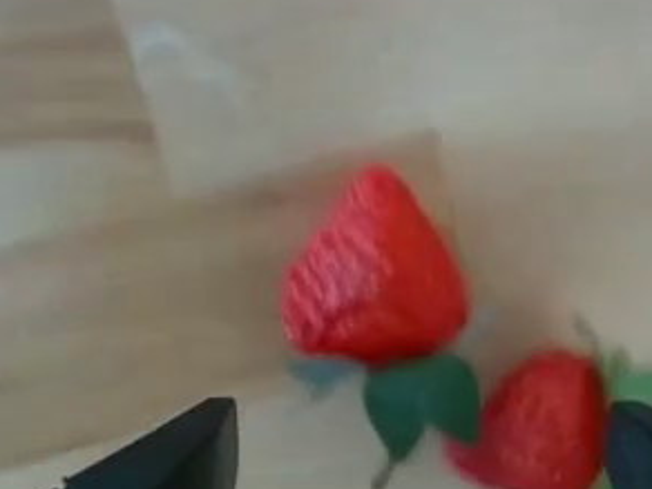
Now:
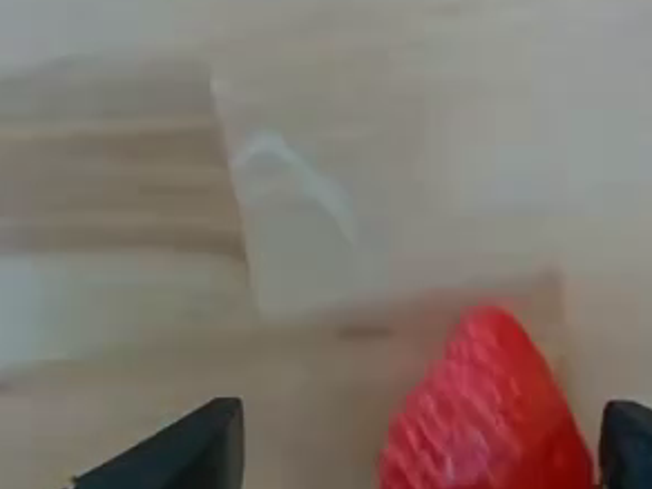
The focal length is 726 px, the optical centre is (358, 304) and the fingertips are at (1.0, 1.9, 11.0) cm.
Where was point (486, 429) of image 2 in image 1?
[375, 267]
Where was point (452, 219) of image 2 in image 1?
[333, 88]
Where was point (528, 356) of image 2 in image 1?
[410, 207]
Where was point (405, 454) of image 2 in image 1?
[299, 287]
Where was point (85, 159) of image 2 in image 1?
[1, 63]
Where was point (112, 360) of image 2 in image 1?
[46, 244]
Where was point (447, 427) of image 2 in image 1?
[341, 268]
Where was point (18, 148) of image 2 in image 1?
out of view
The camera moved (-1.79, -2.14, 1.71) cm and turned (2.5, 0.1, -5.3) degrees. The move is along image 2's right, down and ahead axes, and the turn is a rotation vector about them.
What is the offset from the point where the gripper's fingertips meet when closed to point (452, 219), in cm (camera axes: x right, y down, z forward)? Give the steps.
In image 1: (333, 88)
Lens distortion: small
Corrected for the turn = (333, 88) rotated by (-2.5, -0.1, 5.3) degrees = (350, 121)
Shift in x = 350 - 452 = -102 px
Pixels from centre = 350 - 358 = -8 px
Depth = (focal length * move right - pixels from centre * move ahead) / shift = (726 * (-1.79) - (-8) * 1.71) / (-102) = (-1299.54 - (-13.68)) / (-102) = -1285.86 / (-102) = 12.6 cm
Right of the camera = (x - centre x) * depth / focal length = (452 - 358) * 12.6 / 726 = 1.6 cm
Down from the camera = (y - centre y) * depth / focal length = (219 - 304) * 12.6 / 726 = -1.5 cm
Offset = (right, down, depth) - fingertips = (1.6, -1.5, 12.6) - (1.0, 1.9, 11.0) = (0.6, -3.4, 1.6) cm
Between the fingers? no
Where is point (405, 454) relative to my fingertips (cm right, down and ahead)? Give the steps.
In image 1: (299, 287)
Lens distortion: small
Corrected for the turn = (299, 287) rotated by (-2.5, -0.1, 5.3) degrees = (298, 313)
Shift in y = 313 - 454 = -141 px
Pixels from centre = 313 - 304 = 9 px
Depth = (focal length * move down - pixels from centre * move ahead) / shift = (726 * (-2.14) - 9 * 1.71) / (-141) = (-1553.64 - 15.39) / (-141) = -1569.03 / (-141) = 11.1 cm
Right of the camera = (x - centre x) * depth / focal length = (405 - 358) * 11.1 / 726 = 0.7 cm
Down from the camera = (y - centre y) * depth / focal length = (454 - 304) * 11.1 / 726 = 2.3 cm
Offset = (right, down, depth) - fingertips = (0.7, 2.3, 11.1) - (1.0, 1.9, 11.0) = (-0.3, 0.4, 0.1) cm
Between the fingers? yes
